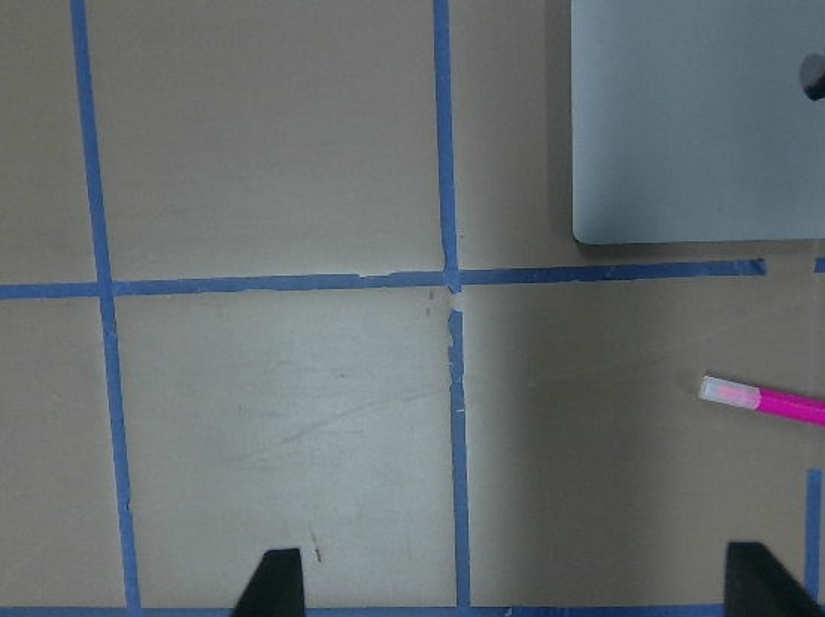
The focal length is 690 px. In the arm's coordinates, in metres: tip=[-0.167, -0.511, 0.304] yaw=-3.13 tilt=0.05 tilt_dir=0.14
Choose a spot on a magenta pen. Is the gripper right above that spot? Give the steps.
Magenta pen: at (798, 407)
Spot straight below the gripper: (499, 345)
Gap right in the image ≈ 0.197 m
Gap up in the image ≈ -0.040 m
Image right, in the arm's axes = (cos(yaw), sin(yaw)) = (cos(-3.13), sin(-3.13)) = (-1.000, -0.012)
Image up, in the arm's axes = (-sin(yaw), cos(yaw)) = (0.012, -1.000)
Move = gap right × image right + gap up × image up = 0.197 × (-1.000, -0.012) + (-0.040) × (0.012, -1.000) = (-0.197, 0.038) m
New position = tip + move = (-0.167, -0.511) + (-0.197, 0.038) = (-0.364, -0.473) m
Length of the move = √((-0.197)² + 0.038²) = 0.201 m
Lined up (within 0.02 m)? 0.201 ≥ 0.02, so no
